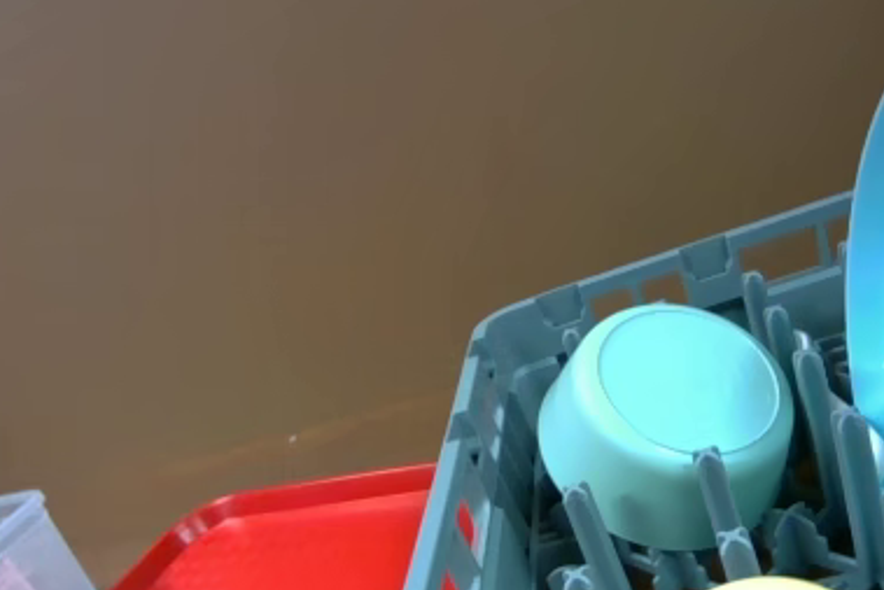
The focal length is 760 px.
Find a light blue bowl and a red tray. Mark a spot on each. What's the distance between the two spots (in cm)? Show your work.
Light blue bowl: pixel (672, 388), depth ≈ 32.4 cm
Red tray: pixel (269, 581), depth ≈ 49.8 cm
Offset across the image ≈ 26.4 cm
Depth offset = 49.8 - 32.4 = 17.4 cm
Total distance = √(offset across the image² + depth offset²) = √(26.4² + 17.4²) = 31.6 cm
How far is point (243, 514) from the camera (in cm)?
59.5
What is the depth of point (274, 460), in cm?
68.5
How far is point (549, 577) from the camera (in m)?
0.385
